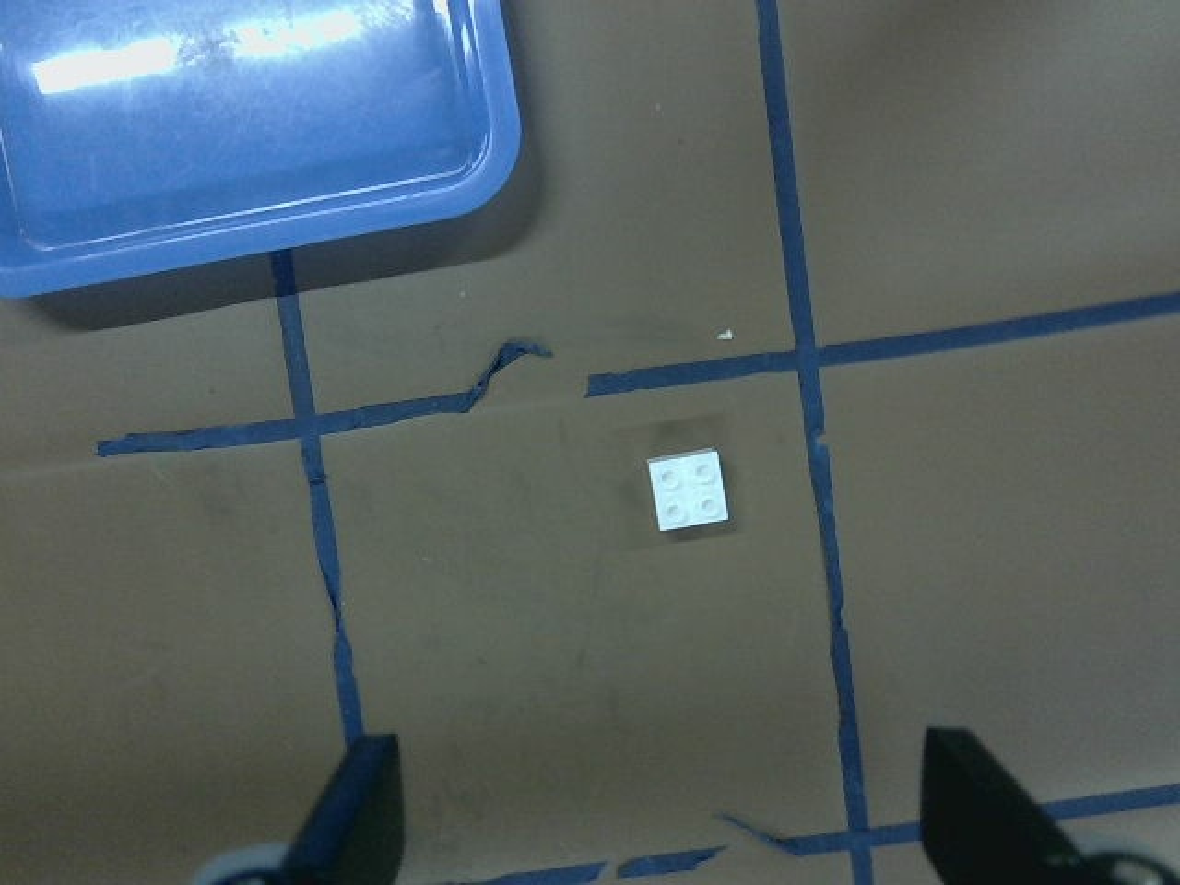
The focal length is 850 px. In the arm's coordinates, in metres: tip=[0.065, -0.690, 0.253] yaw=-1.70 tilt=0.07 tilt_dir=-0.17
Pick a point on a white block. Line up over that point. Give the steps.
White block: pixel (686, 480)
Where the gripper would land: (620, 553)
Gap right in the picture ≈ 0.030 m
Gap up in the picture ≈ 0.036 m
Picture right, in the arm's axes = (cos(yaw), sin(yaw)) = (cos(-1.70), sin(-1.70)) = (-0.129, -0.992)
Picture up, in the arm's axes = (-sin(yaw), cos(yaw)) = (0.992, -0.129)
Move = gap right × picture right + gap up × picture up = 0.030 × (-0.129, -0.992) + 0.036 × (0.992, -0.129) = (0.032, -0.034) m
Goal = tip + move = (0.065, -0.690) + (0.032, -0.034) = (0.097, -0.724) m
Length of the move = √(0.032² + (-0.034)²) = 0.047 m
Already lined up (within 0.02 m)? 0.047 ≥ 0.02, so no
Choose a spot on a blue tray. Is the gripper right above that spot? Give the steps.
Blue tray: pixel (181, 133)
Where the gripper would land: (620, 553)
Gap right in the picture ≈ -0.201 m
Gap up in the picture ≈ 0.200 m
Picture right, in the arm's axes = (cos(yaw), sin(yaw)) = (cos(-1.70), sin(-1.70)) = (-0.129, -0.992)
Picture up, in the arm's axes = (-sin(yaw), cos(yaw)) = (0.992, -0.129)
Move = gap right × picture right + gap up × picture up = -0.201 × (-0.129, -0.992) + 0.200 × (0.992, -0.129) = (0.224, 0.174) m
Goal = tip + move = (0.065, -0.690) + (0.224, 0.174) = (0.289, -0.516) m
Length of the move = √(0.224² + 0.174²) = 0.284 m
Lined up (within 0.02 m)? 0.284 ≥ 0.02, so no
